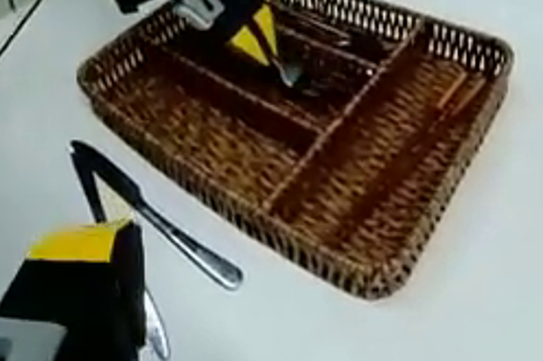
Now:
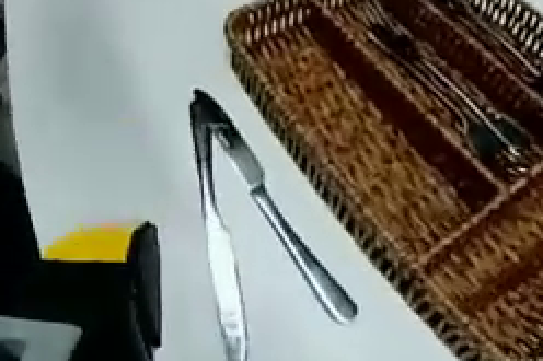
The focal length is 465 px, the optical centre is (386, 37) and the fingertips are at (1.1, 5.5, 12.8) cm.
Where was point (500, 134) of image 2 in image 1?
[323, 96]
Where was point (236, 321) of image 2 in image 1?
[152, 317]
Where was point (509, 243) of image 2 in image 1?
[354, 181]
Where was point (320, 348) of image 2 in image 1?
[220, 317]
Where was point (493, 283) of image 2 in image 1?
[349, 216]
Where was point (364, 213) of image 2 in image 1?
[221, 191]
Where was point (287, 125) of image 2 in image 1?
[144, 141]
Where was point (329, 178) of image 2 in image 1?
[186, 171]
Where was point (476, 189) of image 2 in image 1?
[305, 142]
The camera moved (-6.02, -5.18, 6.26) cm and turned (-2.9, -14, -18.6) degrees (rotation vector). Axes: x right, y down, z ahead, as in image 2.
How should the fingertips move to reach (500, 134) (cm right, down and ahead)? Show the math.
Same point in image 1: (323, 96)
Lens distortion: too large to triangulate
Estimated depth ≈ 37.3 cm
Right of the camera ≈ 9.5 cm
Down from the camera ≈ 8.1 cm
From the fingertips = (right, down, depth) - fingertips = (9.5, 8.1, 37.3) - (1.1, 5.5, 12.8) = (8.4, 2.6, 24.5) cm
Between the fingers? no
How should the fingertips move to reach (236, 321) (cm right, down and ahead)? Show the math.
Same point in image 1: (152, 317)
Lens distortion: too large to triangulate
Estimated depth ≈ 24.6 cm
Right of the camera ≈ -9.6 cm
Down from the camera ≈ 18.3 cm
From the fingertips = (right, down, depth) - fingertips = (-9.6, 18.3, 24.6) - (1.1, 5.5, 12.8) = (-10.7, 12.8, 11.8) cm
Between the fingers? no
